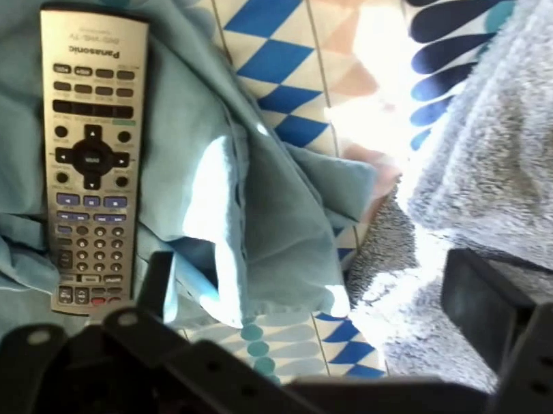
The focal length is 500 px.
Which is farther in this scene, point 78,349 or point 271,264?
point 271,264

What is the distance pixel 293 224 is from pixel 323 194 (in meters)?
0.026

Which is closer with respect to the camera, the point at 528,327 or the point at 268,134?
the point at 528,327

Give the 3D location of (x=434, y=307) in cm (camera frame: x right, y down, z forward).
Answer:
(10.5, 6.8, 35.2)

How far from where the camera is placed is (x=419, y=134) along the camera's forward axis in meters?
0.308

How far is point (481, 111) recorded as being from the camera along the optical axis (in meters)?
0.266

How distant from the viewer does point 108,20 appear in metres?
0.222

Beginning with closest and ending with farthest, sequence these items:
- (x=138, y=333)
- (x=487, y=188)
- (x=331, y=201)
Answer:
(x=138, y=333) → (x=487, y=188) → (x=331, y=201)

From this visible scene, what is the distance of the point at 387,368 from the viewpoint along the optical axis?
40.6 cm

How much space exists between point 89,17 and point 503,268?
11.56 inches

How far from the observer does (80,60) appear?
0.747 ft

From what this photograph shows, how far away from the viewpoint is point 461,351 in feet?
1.152

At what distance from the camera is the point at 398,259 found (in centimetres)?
34.5

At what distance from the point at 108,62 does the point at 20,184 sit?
0.084m

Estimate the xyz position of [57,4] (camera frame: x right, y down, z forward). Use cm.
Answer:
(-10.2, -9.5, 22.2)

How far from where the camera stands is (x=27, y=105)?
24.3 cm

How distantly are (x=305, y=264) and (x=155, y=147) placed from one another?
13.4cm

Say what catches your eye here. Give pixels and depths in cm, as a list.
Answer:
- remote control (88, 158): 25.4 cm
